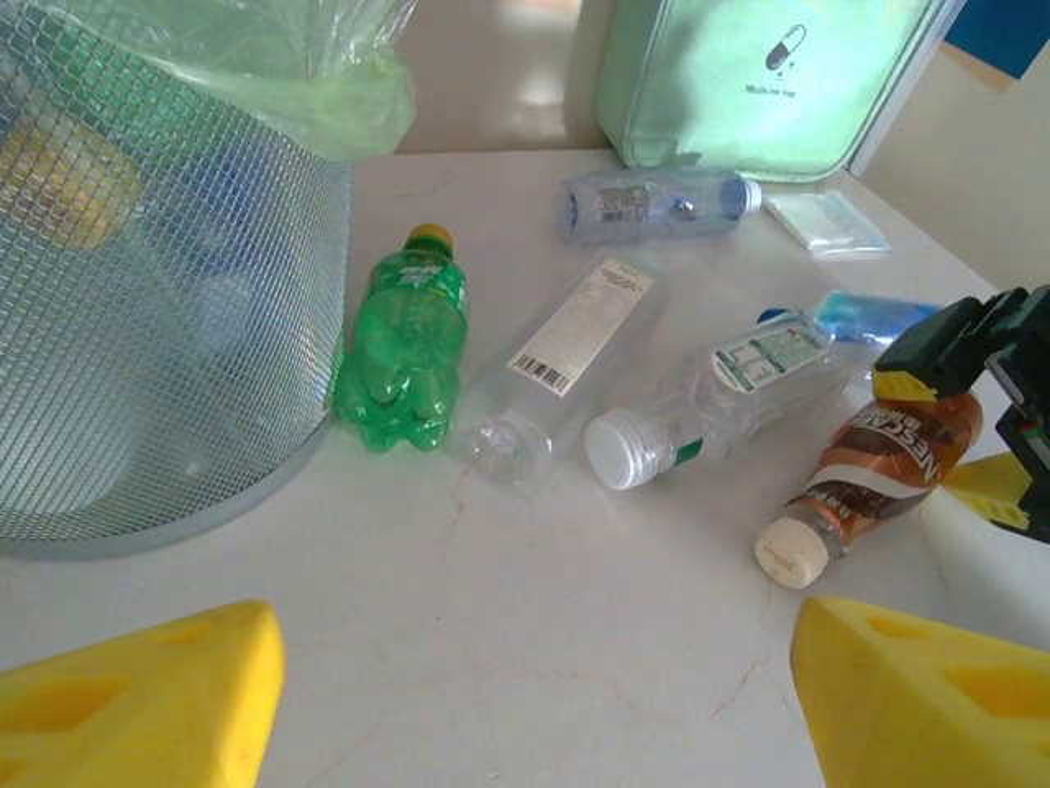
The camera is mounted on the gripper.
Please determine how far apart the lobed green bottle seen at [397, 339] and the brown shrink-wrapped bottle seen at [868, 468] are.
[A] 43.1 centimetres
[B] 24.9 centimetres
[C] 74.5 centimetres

[B]

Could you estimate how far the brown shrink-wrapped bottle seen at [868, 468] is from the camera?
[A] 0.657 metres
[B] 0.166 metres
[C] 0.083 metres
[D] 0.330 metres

[D]

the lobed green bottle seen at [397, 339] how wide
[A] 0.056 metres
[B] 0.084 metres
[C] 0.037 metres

[A]

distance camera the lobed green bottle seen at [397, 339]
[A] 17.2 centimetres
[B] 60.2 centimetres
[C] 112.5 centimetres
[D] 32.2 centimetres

[D]

